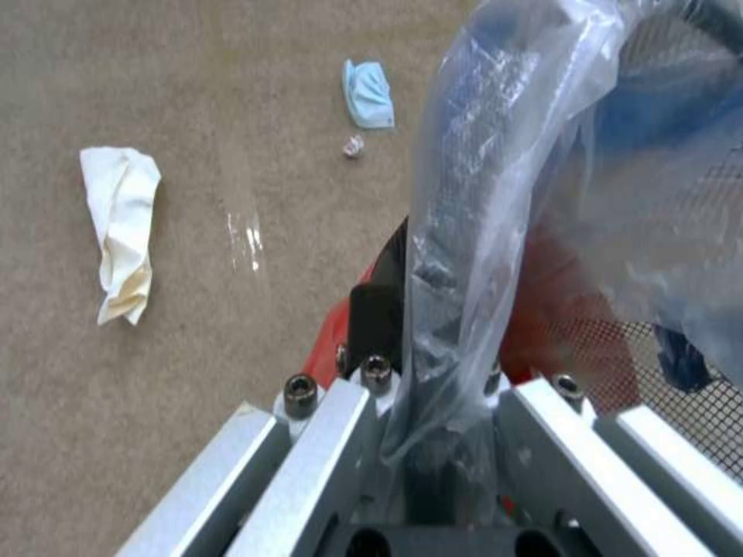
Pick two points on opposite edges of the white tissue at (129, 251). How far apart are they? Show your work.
True span ≈ 20.5 cm
Edges: (118, 148), (137, 321)
Span in the image = √((137 - 118)² + (321 - 148)²) = 174 px
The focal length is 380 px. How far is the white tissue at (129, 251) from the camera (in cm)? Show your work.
Distance from the camera = focal length × true span / span in the image = 380 × 20.5 / 174 = 44.8 cm
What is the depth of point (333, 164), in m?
0.595
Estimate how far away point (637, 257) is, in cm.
16.6
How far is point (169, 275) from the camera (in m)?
0.480
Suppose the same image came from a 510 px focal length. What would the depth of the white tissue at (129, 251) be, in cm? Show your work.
Distance from the camera = focal length × true span / span in the image = 510 × 20.5 / 174 = 60.1 cm
